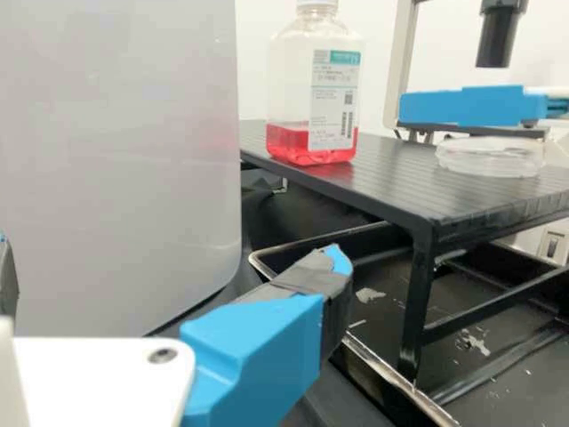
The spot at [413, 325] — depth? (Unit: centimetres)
25.9 centimetres.
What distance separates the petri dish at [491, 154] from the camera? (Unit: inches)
13.5 inches.
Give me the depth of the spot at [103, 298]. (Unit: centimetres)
31.5 centimetres.
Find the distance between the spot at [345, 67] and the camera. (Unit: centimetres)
35.9 centimetres.
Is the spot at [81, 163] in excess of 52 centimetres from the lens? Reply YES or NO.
NO.
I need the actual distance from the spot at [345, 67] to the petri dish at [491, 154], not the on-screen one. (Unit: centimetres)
14.7 centimetres.
